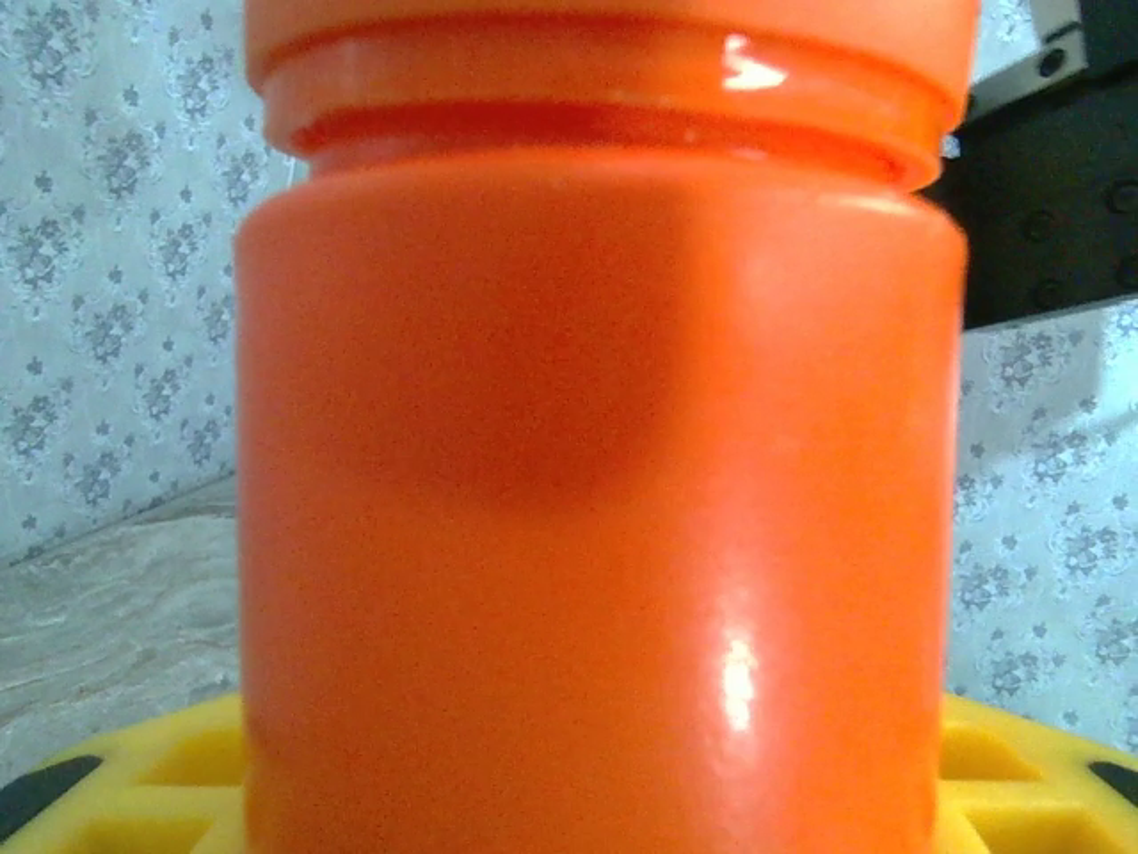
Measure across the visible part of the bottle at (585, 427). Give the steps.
Physical size ≈ 5.3 cm
Edges: (240, 427), (953, 427)
Size in pixels = 953 - 240 = 713 px
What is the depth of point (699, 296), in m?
0.042
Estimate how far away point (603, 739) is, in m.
0.044
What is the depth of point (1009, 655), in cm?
61.4
